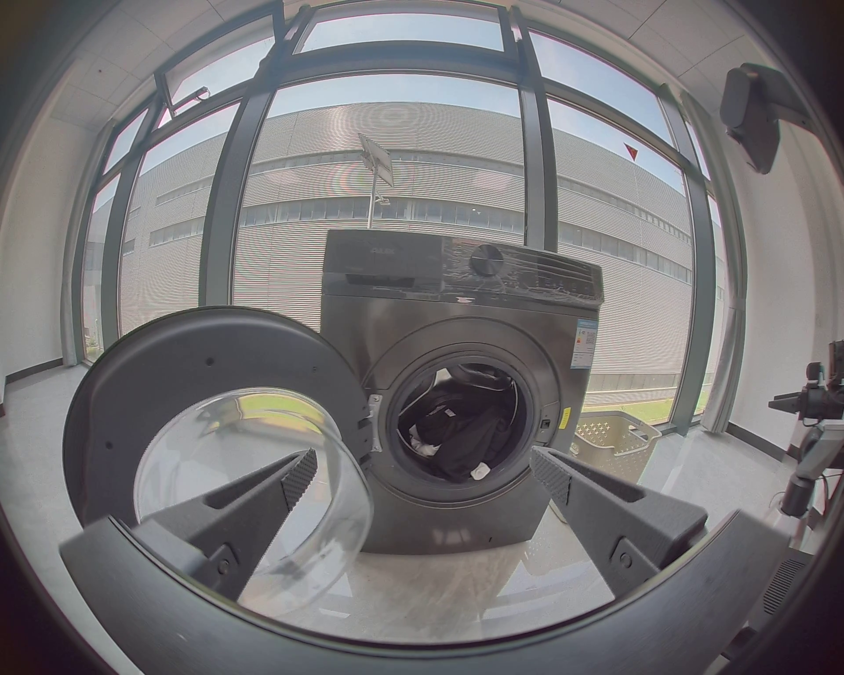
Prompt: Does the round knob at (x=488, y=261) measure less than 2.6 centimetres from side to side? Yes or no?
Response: no

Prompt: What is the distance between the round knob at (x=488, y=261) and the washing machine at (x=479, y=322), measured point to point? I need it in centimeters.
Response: 11.2 centimetres

